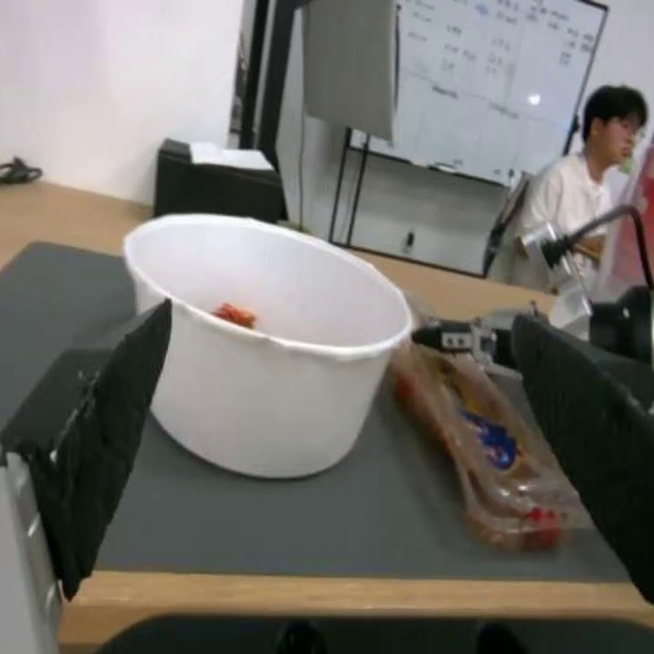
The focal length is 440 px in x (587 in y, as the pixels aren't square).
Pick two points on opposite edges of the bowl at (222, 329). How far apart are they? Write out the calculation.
Physical size: about 17.9 cm
Opposite edges: (134, 285), (372, 404)
Size in the image = sqrt((372 - 134)^2 + (404 - 285)^2) = 266 px
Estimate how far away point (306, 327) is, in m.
0.45
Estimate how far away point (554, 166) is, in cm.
202.6
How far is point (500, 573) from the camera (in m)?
0.30
